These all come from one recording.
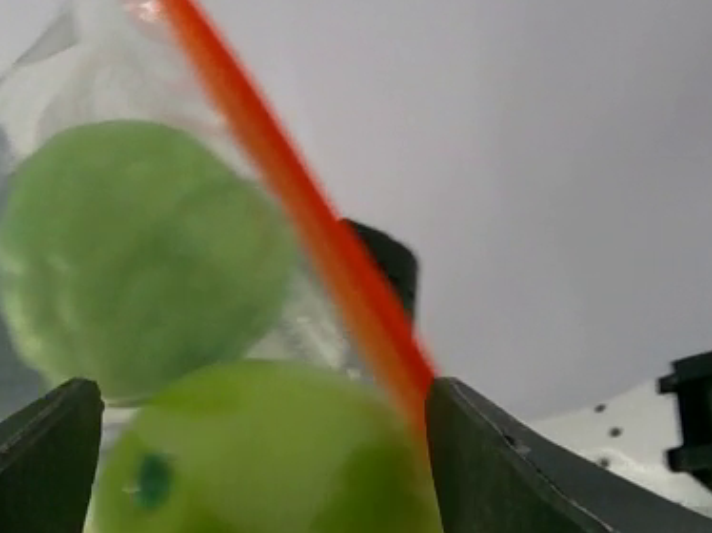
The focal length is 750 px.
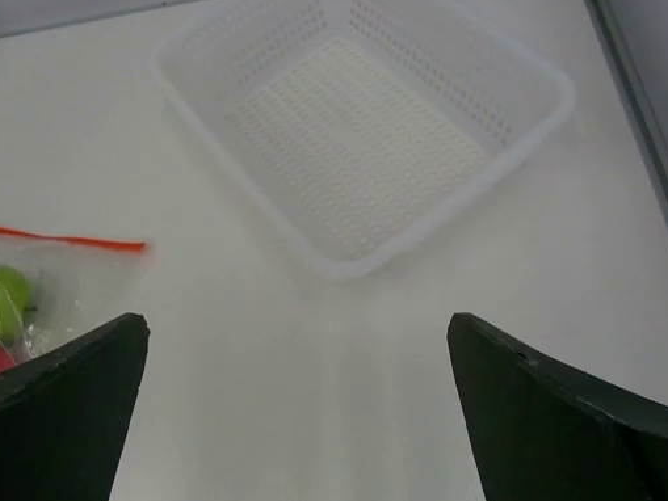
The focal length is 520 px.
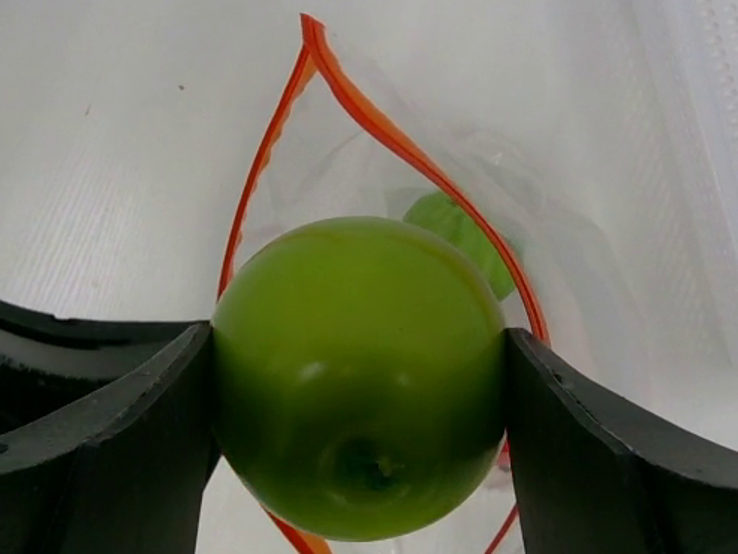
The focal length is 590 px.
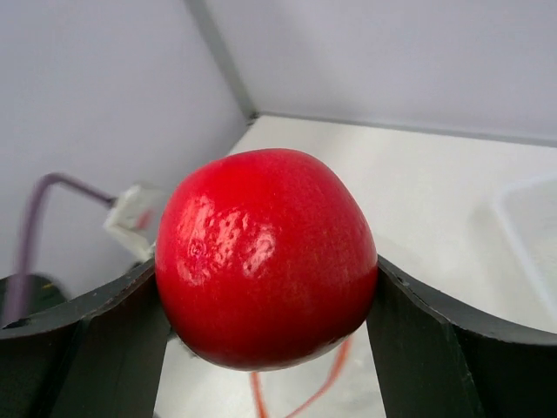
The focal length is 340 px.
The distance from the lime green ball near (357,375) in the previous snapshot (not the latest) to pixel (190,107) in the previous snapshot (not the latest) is 33.1 cm.
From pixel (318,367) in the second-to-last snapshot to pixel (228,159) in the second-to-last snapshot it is 30.6 cm.
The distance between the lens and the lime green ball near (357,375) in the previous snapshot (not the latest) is 11.5 cm.
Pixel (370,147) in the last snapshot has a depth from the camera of 75.6 cm.
